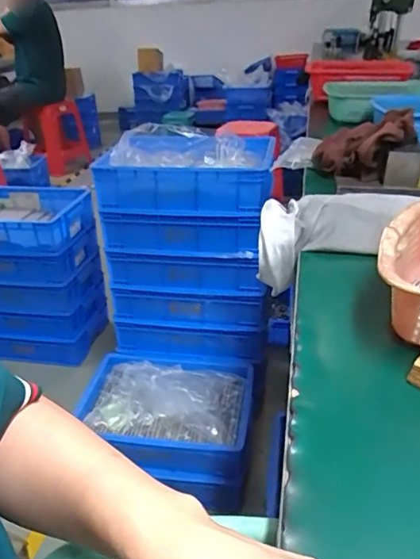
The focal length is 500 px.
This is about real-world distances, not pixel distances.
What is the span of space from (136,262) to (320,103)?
29.27 inches

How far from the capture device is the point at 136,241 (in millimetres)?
1195

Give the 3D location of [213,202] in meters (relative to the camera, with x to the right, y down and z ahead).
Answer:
(0.007, -0.173, 1.139)

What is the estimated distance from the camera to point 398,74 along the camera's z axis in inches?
58.21

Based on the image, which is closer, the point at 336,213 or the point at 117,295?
the point at 336,213

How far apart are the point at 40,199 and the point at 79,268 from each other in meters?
0.27

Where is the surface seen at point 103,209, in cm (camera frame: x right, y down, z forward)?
(-24.9, -16.3, 117.7)

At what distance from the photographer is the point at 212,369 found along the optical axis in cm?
130.9

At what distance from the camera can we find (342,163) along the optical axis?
88.4cm

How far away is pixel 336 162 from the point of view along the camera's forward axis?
35.20 inches

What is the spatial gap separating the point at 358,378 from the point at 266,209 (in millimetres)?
314

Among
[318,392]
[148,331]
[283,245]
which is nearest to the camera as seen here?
[318,392]

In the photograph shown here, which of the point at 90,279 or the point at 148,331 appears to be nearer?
the point at 148,331

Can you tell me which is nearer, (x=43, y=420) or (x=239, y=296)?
(x=43, y=420)

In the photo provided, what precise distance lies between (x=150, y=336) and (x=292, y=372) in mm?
921

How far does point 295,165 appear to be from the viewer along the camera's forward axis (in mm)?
1013

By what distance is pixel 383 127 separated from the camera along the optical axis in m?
0.81

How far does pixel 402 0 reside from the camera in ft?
7.24

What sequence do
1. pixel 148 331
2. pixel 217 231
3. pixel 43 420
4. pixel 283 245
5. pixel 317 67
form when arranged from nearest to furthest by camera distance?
1. pixel 43 420
2. pixel 283 245
3. pixel 217 231
4. pixel 148 331
5. pixel 317 67

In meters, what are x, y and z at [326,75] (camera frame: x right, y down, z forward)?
(0.337, -0.590, 1.491)

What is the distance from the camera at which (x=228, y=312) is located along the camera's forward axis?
4.195 feet

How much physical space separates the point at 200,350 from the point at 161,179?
0.47 meters

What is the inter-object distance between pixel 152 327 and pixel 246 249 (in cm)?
34.2
